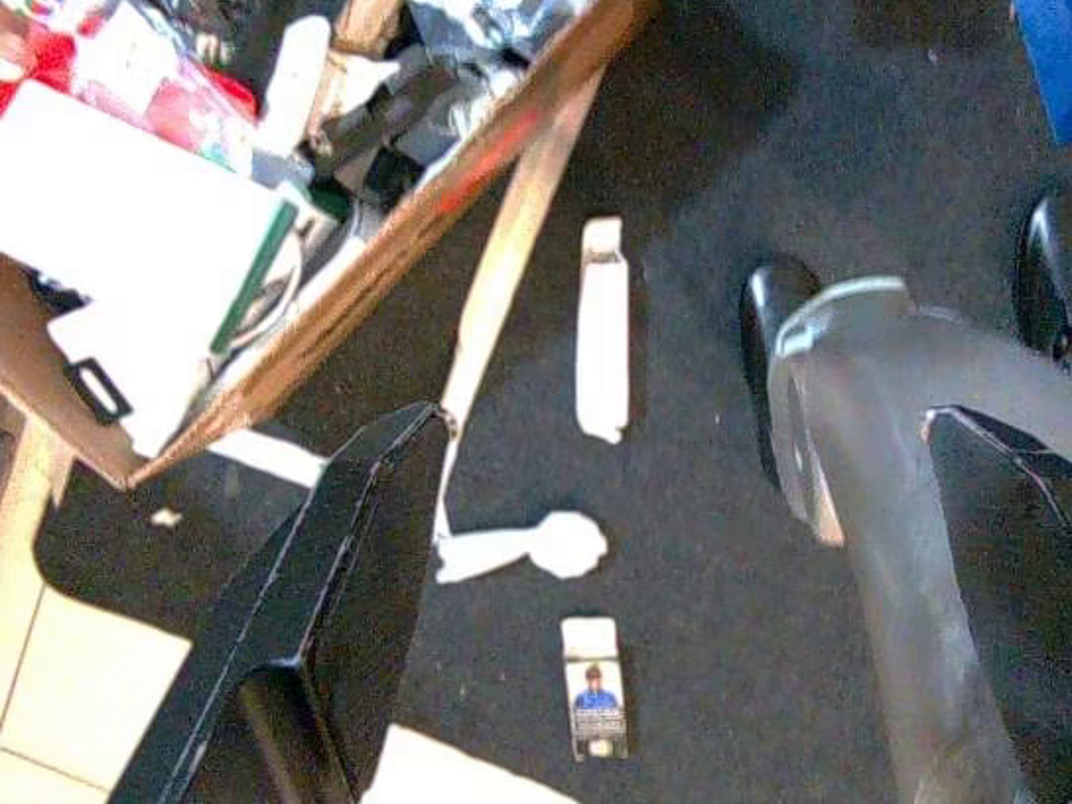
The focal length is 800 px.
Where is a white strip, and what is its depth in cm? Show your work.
Location: (602, 326)
Edges: (603, 217), (603, 440)
Apparent span = 440 - 217 = 223 px
True span ≈ 17.5 cm
Depth = focal length · true span / apparent span = 800 · 17.5 / 223 = 62.8 cm
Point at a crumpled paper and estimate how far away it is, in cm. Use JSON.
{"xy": [533, 548], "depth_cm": 65.2}
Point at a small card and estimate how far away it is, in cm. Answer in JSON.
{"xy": [598, 714], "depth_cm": 67.5}
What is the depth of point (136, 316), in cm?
50.3
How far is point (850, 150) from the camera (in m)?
0.61
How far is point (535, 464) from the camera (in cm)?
66.4
